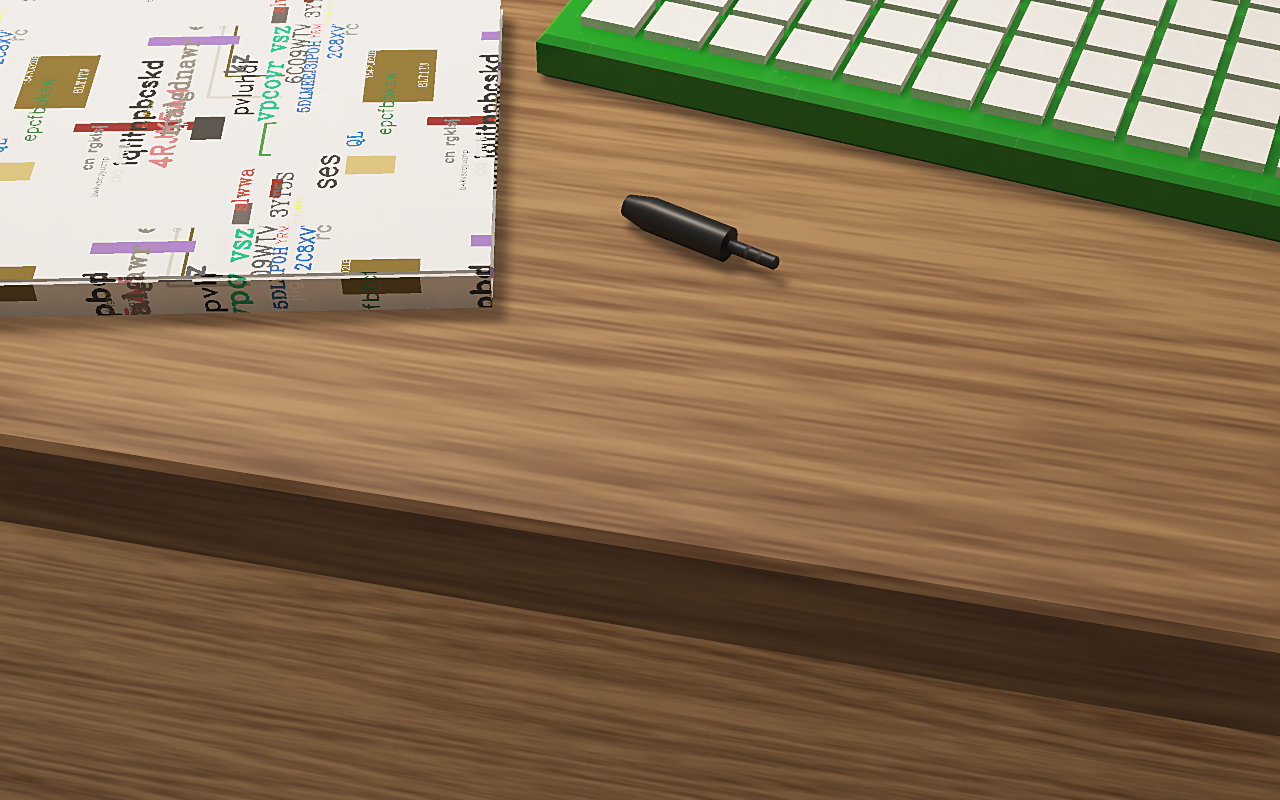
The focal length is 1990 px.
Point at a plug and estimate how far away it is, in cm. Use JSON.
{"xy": [691, 230], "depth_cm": 49.5}
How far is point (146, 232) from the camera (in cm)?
48.8
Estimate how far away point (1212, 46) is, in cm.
53.9
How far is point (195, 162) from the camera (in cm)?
51.0
